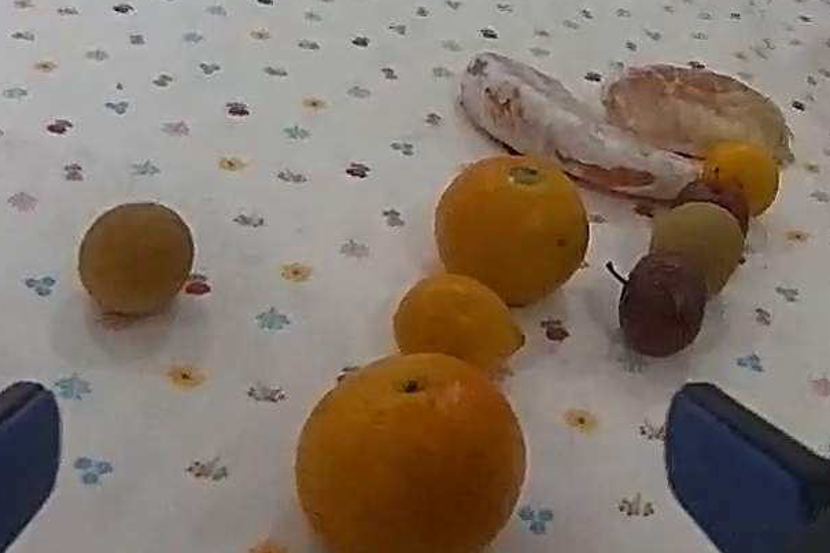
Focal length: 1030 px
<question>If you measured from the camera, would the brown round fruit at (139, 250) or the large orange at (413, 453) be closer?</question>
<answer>The large orange is the nearer one.</answer>
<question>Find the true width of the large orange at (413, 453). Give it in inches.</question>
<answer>I'd say 1.7 in.</answer>
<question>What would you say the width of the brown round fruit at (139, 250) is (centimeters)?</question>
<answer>I'd put it at 2.6 cm.</answer>
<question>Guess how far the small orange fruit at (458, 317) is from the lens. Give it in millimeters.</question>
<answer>Somewhere near 224 mm.</answer>
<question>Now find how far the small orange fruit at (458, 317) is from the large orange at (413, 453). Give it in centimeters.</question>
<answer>That's roughly 5.7 cm.</answer>
